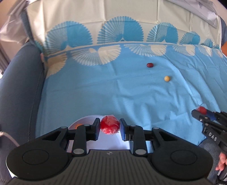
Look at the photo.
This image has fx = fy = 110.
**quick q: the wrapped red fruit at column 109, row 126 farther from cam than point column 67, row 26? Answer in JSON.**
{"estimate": false}

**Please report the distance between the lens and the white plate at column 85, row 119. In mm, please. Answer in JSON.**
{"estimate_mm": 311}

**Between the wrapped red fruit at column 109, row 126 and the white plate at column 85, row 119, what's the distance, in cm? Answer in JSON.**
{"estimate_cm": 19.5}

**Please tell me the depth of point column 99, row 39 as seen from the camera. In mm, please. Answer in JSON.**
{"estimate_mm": 506}

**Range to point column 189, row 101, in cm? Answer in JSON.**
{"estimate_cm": 34.7}

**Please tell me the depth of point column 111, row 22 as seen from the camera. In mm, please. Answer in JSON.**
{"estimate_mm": 454}

